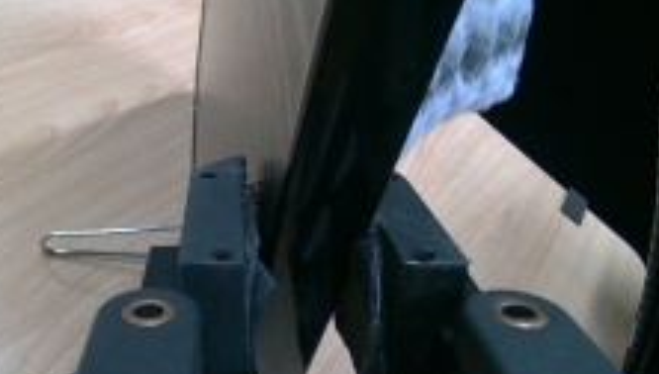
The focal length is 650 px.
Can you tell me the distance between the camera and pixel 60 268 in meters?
0.286

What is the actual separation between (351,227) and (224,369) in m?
0.025

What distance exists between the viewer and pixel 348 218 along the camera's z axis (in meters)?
0.084

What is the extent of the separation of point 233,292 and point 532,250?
0.469m

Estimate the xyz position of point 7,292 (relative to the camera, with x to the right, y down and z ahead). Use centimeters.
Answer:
(-14.2, 4.6, 26.5)

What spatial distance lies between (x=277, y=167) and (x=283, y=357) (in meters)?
0.030

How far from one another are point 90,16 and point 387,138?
0.396m

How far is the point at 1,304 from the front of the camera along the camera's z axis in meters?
0.260

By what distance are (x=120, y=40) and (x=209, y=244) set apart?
37.6 centimetres

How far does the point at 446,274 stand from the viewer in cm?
8.3

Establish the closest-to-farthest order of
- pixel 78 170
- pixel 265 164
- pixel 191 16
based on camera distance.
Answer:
pixel 265 164 < pixel 78 170 < pixel 191 16

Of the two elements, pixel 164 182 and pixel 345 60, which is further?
pixel 164 182

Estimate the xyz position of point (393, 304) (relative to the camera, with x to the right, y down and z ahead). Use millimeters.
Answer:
(8, 15, 84)

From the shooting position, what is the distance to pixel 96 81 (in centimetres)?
38.2

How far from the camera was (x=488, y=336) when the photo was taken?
0.074 meters

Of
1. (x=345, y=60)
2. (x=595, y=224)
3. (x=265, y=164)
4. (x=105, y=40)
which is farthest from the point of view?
(x=595, y=224)

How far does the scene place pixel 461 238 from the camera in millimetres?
478

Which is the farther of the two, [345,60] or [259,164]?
[259,164]

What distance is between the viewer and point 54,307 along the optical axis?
0.273 m

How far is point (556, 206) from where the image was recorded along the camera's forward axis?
0.584 m

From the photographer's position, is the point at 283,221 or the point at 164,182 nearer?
the point at 283,221

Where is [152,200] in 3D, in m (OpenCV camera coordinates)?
(-0.097, 0.007, 0.345)
